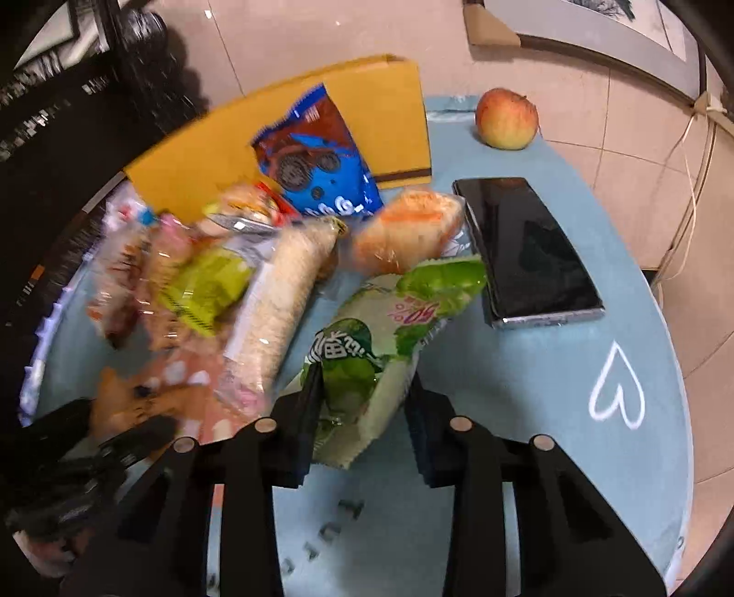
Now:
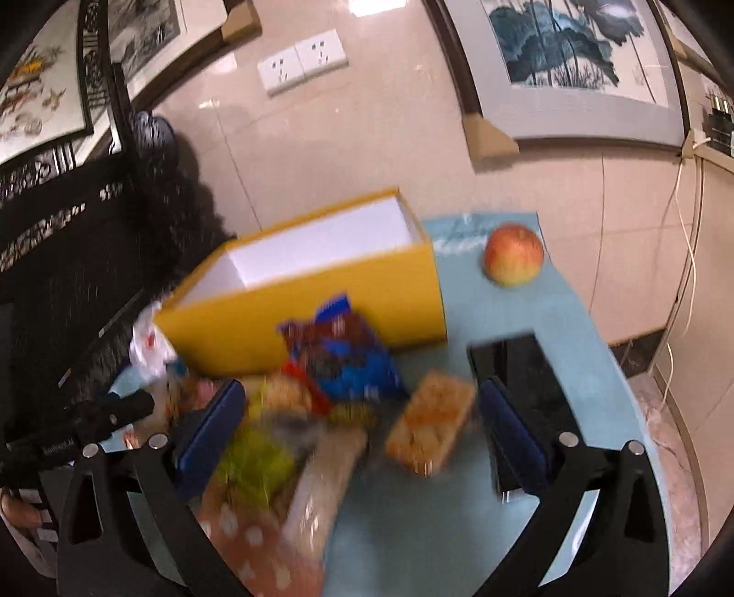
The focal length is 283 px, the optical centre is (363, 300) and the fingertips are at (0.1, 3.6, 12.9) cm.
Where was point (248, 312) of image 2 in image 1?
[220, 135]
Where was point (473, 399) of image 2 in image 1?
[458, 211]
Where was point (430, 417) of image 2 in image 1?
[411, 217]
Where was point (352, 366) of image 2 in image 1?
[324, 170]
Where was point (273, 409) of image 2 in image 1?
[229, 215]
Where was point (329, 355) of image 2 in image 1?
[299, 150]
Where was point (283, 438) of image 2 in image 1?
[238, 248]
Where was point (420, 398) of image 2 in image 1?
[400, 202]
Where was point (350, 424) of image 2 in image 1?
[317, 223]
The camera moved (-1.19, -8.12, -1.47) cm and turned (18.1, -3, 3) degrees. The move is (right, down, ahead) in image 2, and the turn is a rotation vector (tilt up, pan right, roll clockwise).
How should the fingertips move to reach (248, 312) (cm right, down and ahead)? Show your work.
Same point in image 1: (220, 135)
Lens distortion: too large to triangulate
Estimated depth: about 25.5 cm
Right of the camera: about -11.0 cm
Down from the camera: about 1.1 cm
Offset = (right, down, depth) - fingertips = (-11.0, 1.1, 25.5) - (0.1, 3.6, 12.9) = (-11.1, -2.5, 12.6) cm
If I closed now, would that point be between the fingertips? no
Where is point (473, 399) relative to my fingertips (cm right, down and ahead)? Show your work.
Same point in image 1: (458, 211)
Lens distortion: too large to triangulate
Estimated depth: about 19.5 cm
Right of the camera: about 8.3 cm
Down from the camera: about 7.5 cm
Offset = (right, down, depth) - fingertips = (8.3, 7.5, 19.5) - (0.1, 3.6, 12.9) = (8.2, 3.9, 6.6) cm
If I closed now, would that point be between the fingertips? no
